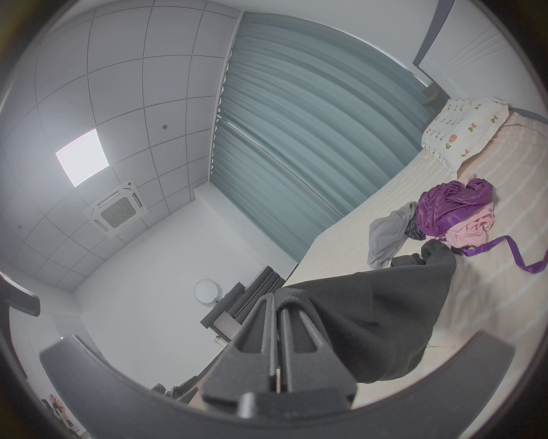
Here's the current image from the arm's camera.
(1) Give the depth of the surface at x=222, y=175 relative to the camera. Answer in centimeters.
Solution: 294.1 centimeters
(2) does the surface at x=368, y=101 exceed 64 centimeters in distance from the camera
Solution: yep
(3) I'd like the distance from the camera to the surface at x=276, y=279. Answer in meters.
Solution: 2.792 meters
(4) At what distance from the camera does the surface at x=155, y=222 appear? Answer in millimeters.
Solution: 2705 millimeters
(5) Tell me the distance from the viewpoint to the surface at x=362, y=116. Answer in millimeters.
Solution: 1093 millimeters
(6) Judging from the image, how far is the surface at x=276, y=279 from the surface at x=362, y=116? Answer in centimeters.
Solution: 286.4 centimeters
